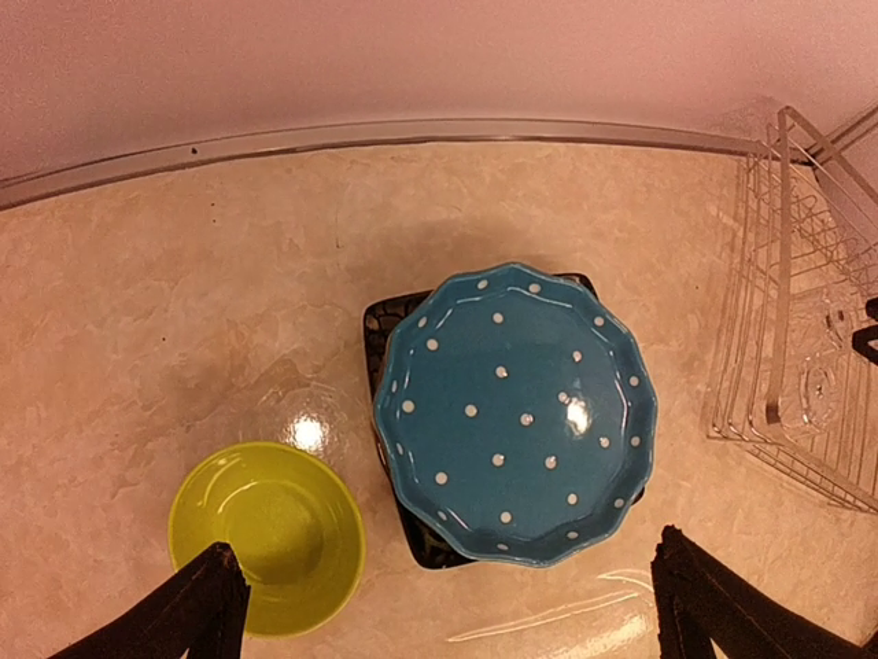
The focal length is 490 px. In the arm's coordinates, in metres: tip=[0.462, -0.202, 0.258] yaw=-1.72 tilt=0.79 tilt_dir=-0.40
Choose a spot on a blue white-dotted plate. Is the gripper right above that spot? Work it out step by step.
Blue white-dotted plate: pixel (516, 397)
Spot straight below the gripper: (362, 506)
Offset right in the picture ≈ 0.096 m
Offset up in the picture ≈ 0.071 m
Picture right, in the arm's axes = (cos(yaw), sin(yaw)) = (cos(-1.72), sin(-1.72)) = (-0.149, -0.989)
Picture up, in the arm's axes = (-sin(yaw), cos(yaw)) = (0.989, -0.149)
Move = offset right · picture right + offset up · picture up = 0.096 · (-0.149, -0.989) + 0.071 · (0.989, -0.149) = (0.056, -0.106) m
Goal = tip + move = (0.462, -0.202) + (0.056, -0.106) = (0.518, -0.308) m
Distance to move = √(0.056² + (-0.106)²) = 0.120 m
Lined up (within 0.02 m)? 0.120 ≥ 0.02, so no
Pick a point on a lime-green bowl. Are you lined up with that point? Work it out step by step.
Lime-green bowl: pixel (264, 497)
Spot straight below the gripper: (362, 506)
Offset right in the picture ≈ -0.065 m
Offset up in the picture ≈ 0.006 m
Picture right, in the arm's axes = (cos(yaw), sin(yaw)) = (cos(-1.72), sin(-1.72)) = (-0.149, -0.989)
Picture up, in the arm's axes = (-sin(yaw), cos(yaw)) = (0.989, -0.149)
Move = offset right · picture right + offset up · picture up = -0.065 · (-0.149, -0.989) + 0.006 · (0.989, -0.149) = (0.016, 0.063) m
Goal = tip + move = (0.462, -0.202) + (0.016, 0.063) = (0.478, -0.139) m
Distance to move = √(0.016² + 0.063²) = 0.065 m
Lined up (within 0.02 m)? 0.065 ≥ 0.02, so no
